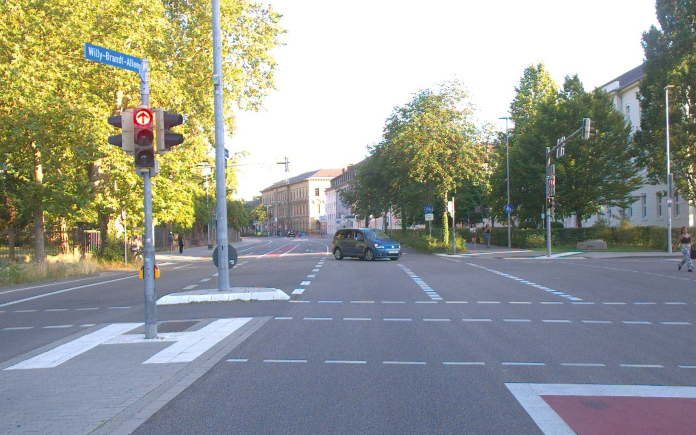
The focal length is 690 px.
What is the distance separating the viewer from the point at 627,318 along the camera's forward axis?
12.1 m

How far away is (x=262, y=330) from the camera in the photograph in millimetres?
10546

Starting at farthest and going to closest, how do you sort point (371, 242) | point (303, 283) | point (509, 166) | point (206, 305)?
point (509, 166), point (371, 242), point (303, 283), point (206, 305)

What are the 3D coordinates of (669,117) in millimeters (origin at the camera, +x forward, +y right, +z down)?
(39906, 19003, -5671)

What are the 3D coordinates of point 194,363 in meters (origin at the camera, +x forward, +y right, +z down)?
(7.97, -1.77, 1.60)

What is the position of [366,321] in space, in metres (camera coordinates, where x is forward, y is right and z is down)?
(11.60, 0.32, 1.68)

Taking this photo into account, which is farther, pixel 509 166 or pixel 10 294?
pixel 509 166

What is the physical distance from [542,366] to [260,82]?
117 feet

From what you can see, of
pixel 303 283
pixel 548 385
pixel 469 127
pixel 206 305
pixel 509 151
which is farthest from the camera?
pixel 509 151

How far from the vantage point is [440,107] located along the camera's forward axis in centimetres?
4349

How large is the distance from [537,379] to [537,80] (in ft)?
169

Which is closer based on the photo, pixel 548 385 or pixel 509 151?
pixel 548 385

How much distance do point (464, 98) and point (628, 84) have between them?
2573 centimetres

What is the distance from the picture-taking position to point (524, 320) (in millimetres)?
11762

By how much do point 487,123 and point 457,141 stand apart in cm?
301

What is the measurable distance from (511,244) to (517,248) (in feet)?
11.1

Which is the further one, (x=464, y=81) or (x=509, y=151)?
(x=509, y=151)

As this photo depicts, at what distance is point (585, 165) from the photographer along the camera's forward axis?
44313 mm

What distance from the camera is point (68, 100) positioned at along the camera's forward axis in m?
26.9

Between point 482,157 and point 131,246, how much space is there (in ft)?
71.7

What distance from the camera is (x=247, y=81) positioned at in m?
40.5

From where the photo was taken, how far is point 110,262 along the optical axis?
121 ft

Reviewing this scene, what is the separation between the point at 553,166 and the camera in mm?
44145
